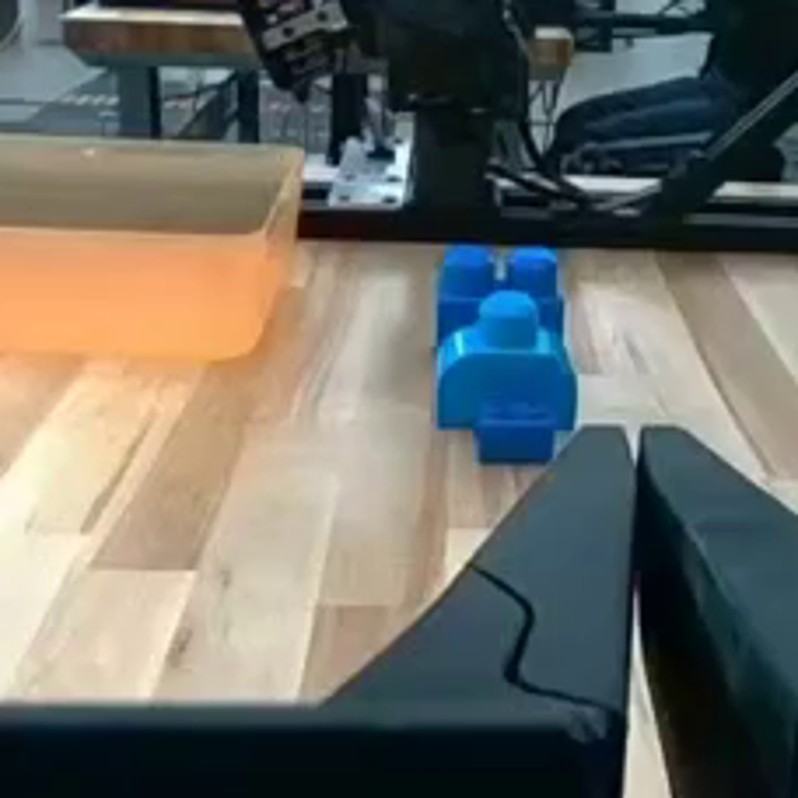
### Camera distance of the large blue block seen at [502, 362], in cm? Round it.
Around 50 cm

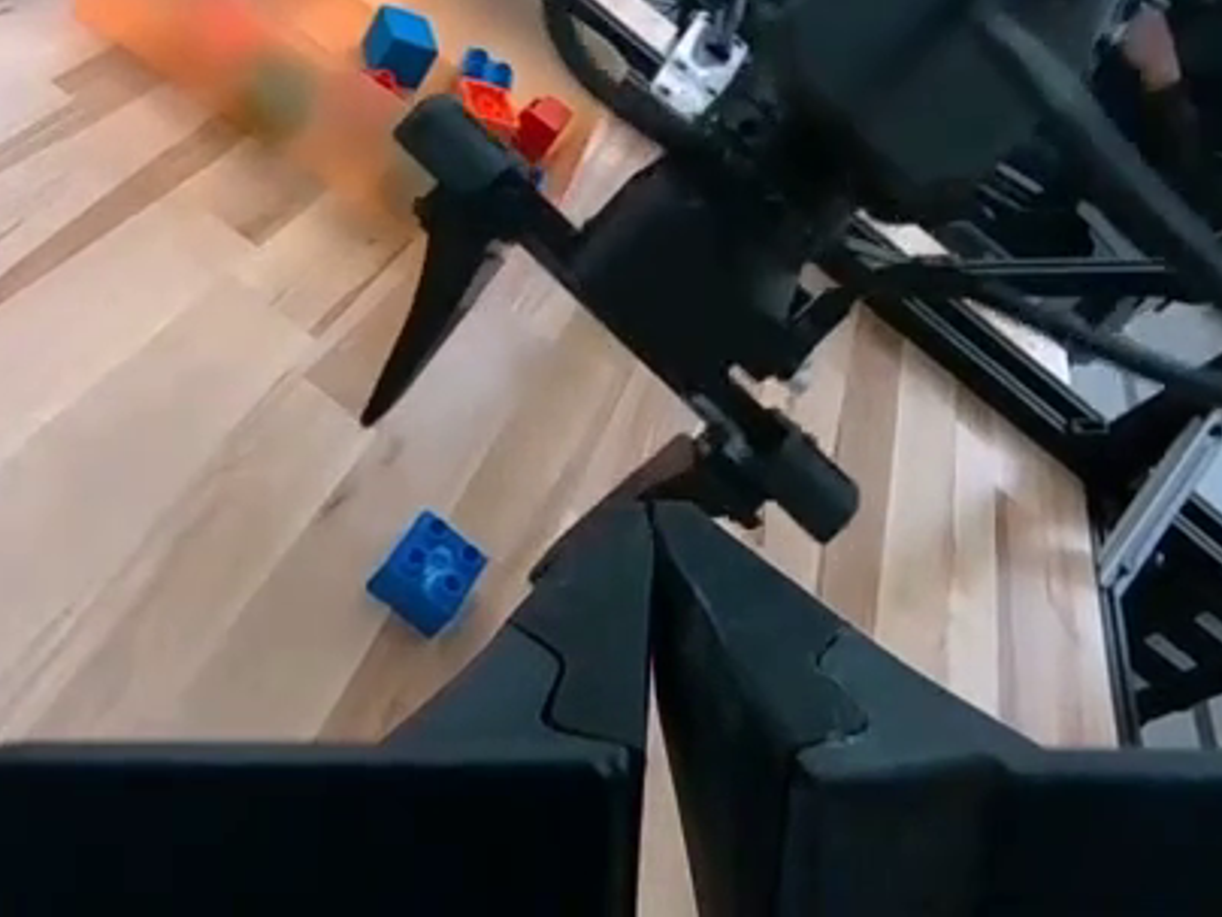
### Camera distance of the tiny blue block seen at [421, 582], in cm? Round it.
Around 35 cm

